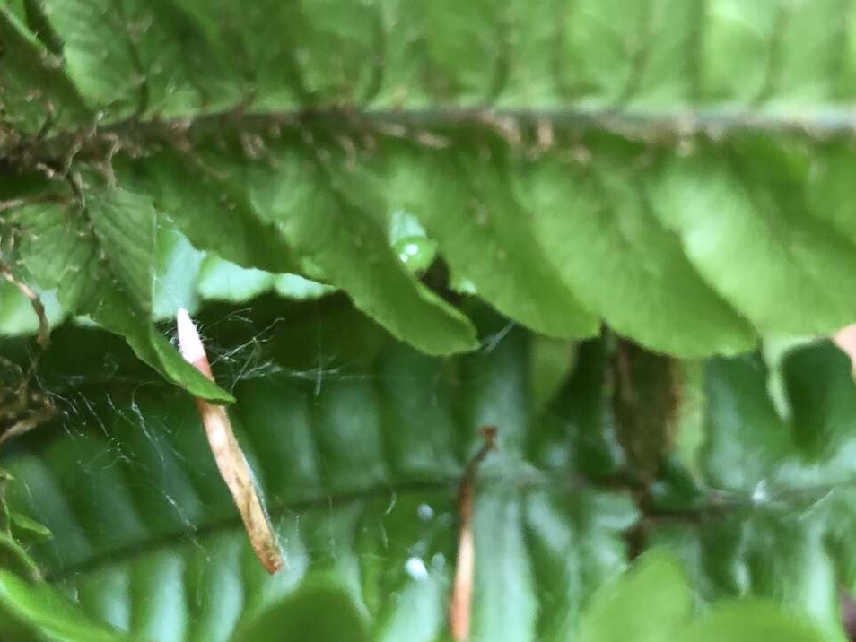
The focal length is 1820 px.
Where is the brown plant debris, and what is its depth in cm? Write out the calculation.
Position in the image: (230, 454)
Edge pixels: (179, 314), (272, 575)
Size in pixels = √((272 − 179)² + (575 − 314)²) = 277 px
Actual size ≈ 1.9 cm
Depth = focal length × actual size ÷ size in pixels = 1820 × 1.9 ÷ 277 = 12.5 cm
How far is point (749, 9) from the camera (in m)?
0.09
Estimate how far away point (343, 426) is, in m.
0.14
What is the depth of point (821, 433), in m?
0.15
